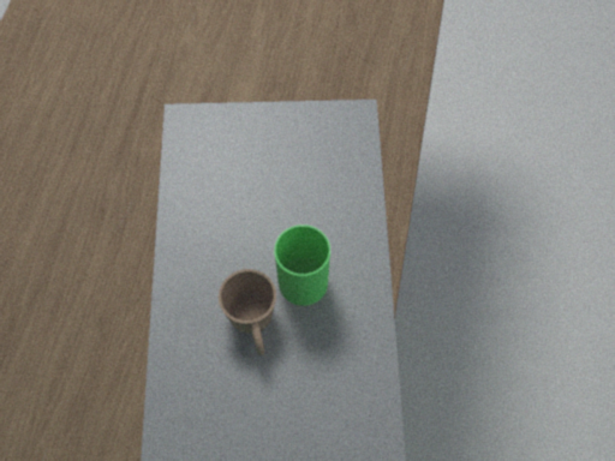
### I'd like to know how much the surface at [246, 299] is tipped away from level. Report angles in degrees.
approximately 1 deg

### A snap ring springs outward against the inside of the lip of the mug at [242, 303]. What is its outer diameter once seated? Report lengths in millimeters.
approximately 67 mm

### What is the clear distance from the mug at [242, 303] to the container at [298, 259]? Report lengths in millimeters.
approximately 11 mm

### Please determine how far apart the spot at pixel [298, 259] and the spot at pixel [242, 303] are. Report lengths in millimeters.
approximately 97 mm

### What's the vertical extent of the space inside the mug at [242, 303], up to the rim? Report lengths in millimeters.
approximately 52 mm

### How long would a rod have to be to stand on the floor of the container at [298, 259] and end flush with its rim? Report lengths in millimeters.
approximately 95 mm

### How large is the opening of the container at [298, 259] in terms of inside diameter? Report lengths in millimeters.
approximately 66 mm

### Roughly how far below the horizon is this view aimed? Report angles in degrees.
approximately 64 deg

